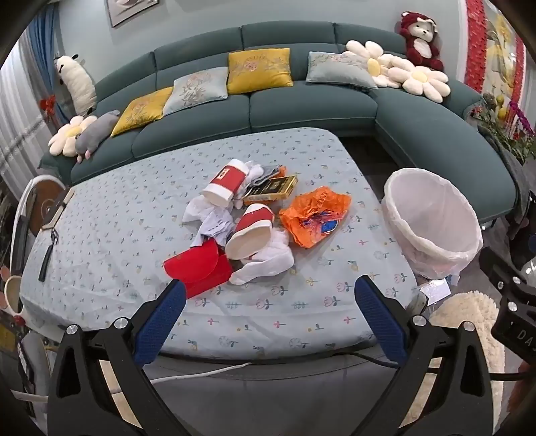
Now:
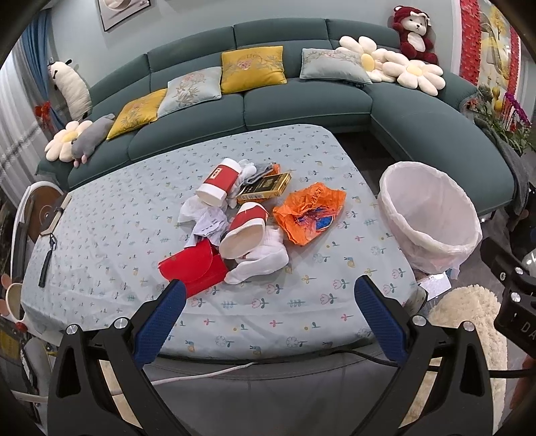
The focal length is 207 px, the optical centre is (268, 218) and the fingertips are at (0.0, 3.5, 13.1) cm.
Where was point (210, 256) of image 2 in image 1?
[215, 256]
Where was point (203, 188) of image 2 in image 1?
[209, 188]
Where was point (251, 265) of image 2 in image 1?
[257, 266]
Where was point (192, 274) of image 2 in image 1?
[197, 274]
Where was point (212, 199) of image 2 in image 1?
[218, 199]
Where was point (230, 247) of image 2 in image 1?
[236, 248]
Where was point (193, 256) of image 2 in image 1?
[199, 256]
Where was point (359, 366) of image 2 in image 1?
[361, 368]
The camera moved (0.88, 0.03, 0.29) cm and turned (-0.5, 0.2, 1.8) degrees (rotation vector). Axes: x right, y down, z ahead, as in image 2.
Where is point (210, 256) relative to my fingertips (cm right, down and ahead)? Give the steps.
Match in image 1: (215, 256)
Lens distortion: small
Without the rotation = (215, 256) rotated by (0.5, -0.2, -1.8) degrees = (216, 256)
Disparity in x = 216 − 210 = 6 px, too small to triangulate
Estimated depth ≈ 28.7 cm
Right of the camera ≈ -8.5 cm
Down from the camera ≈ 5.6 cm
Offset = (right, down, depth) − fingertips = (-8.5, 5.6, 28.7) − (0.0, 3.5, 13.1) = (-8.5, 2.1, 15.6) cm
Between the fingers? no
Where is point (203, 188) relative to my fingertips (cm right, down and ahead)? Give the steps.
Match in image 1: (209, 188)
Lens distortion: small
Without the rotation = (209, 188) rotated by (0.5, -0.2, -1.8) degrees = (207, 188)
Disparity in x = 207 − 203 = 4 px, too small to triangulate
Estimated depth ≈ 35.5 cm
Right of the camera ≈ -11.7 cm
Down from the camera ≈ -5.3 cm
Offset = (right, down, depth) − fingertips = (-11.7, -5.3, 35.5) − (0.0, 3.5, 13.1) = (-11.7, -8.8, 22.4) cm
Between the fingers? no
